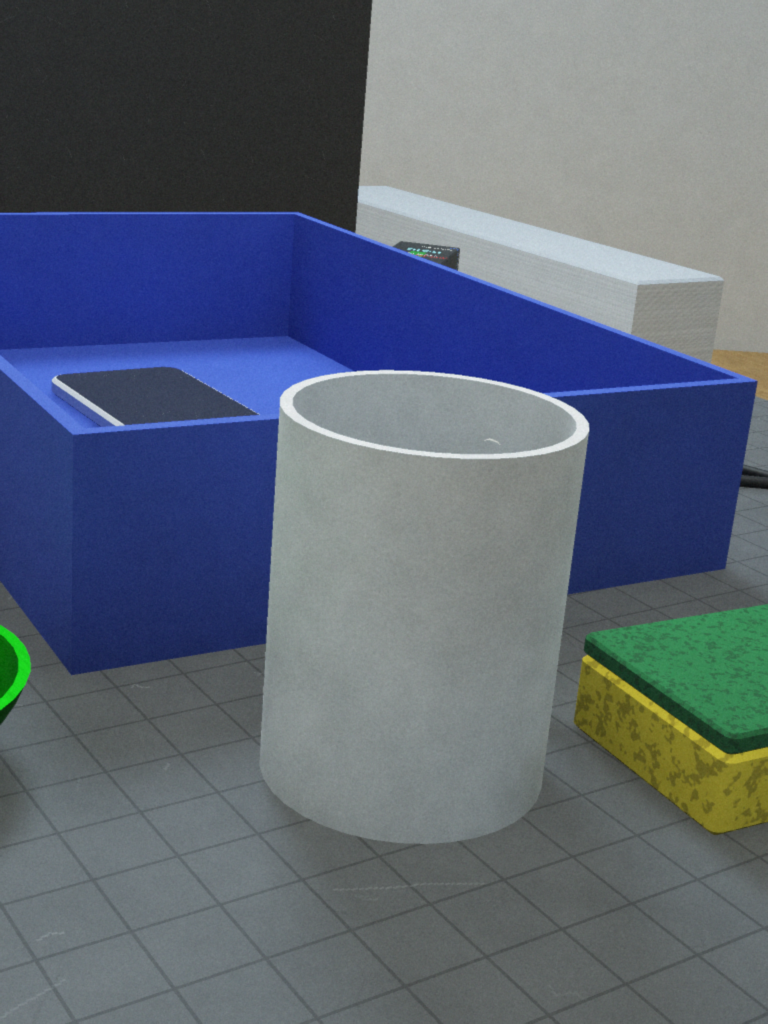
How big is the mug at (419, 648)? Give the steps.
True span ≈ 12.6 cm
Endpoints: (407, 842), (437, 373)
Span in the image = √((437 - 407)² + (842 - 373)²) = 470 px
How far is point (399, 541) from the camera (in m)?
0.331
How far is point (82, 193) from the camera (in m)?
1.030
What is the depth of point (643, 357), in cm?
57.7
